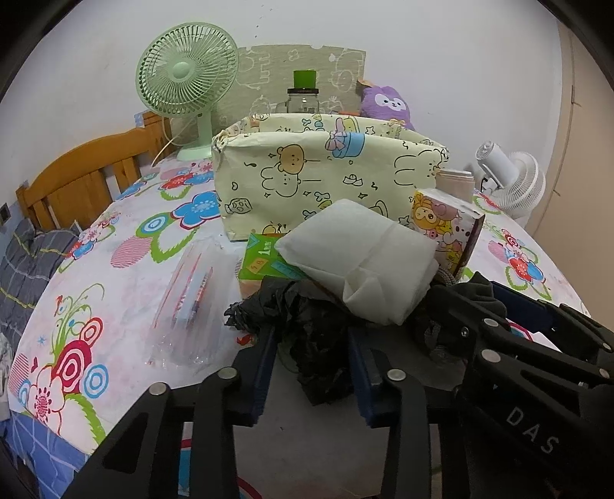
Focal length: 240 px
| additional distance the point at (203, 227) beyond the point at (235, 210) | 5 centimetres |
| the point at (307, 114) depth (from camera) | 26 centimetres |
| measured distance the point at (307, 114) to the point at (208, 311) | 26 centimetres |
| dist the point at (236, 374) to the point at (203, 227) | 20 centimetres |
| the point at (208, 311) depth from viewpoint | 15 centimetres |
| closest to lens, the point at (445, 291) or the point at (320, 106) | the point at (445, 291) |
| the point at (236, 374) camera range | 7 centimetres |
| distance between the point at (235, 210) and the point at (445, 291) | 16 centimetres |
